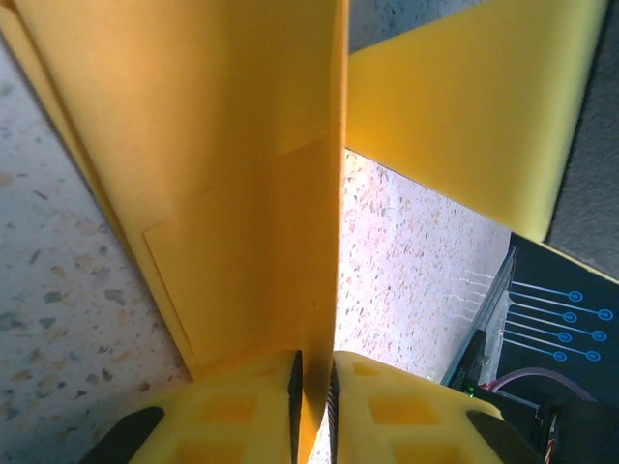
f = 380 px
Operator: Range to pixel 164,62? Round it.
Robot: around 6 cm
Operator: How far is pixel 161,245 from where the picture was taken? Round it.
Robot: around 7 cm
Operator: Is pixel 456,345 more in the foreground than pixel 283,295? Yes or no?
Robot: no
